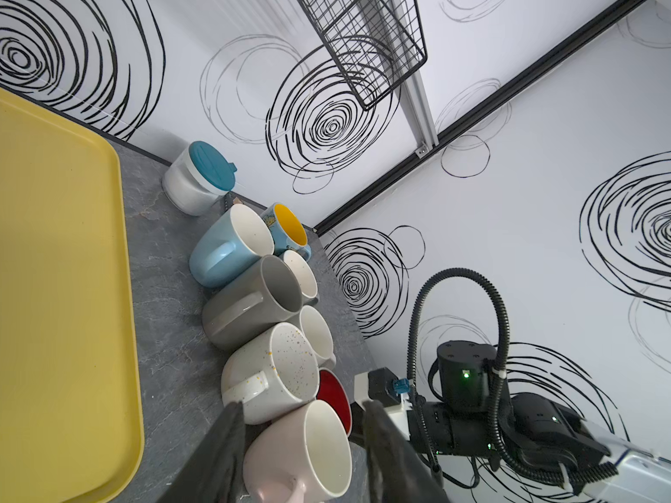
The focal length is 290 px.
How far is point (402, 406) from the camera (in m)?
0.342
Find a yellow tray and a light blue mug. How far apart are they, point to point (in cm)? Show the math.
Yellow tray: pixel (17, 411), depth ≈ 20.6 cm
Light blue mug: pixel (236, 240), depth ≈ 36.0 cm
Difference in the image plane ≈ 16.8 cm
Depth difference = 36.0 − 20.6 = 15.4 cm
Straight-line distance = √(difference in the image plane² + depth difference²) = √(16.8² + 15.4²) = 22.8 cm
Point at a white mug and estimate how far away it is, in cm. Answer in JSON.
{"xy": [309, 319], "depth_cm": 44.4}
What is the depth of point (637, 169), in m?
0.619
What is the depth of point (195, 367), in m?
0.341
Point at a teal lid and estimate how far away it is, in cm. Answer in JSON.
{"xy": [210, 162], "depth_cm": 44.5}
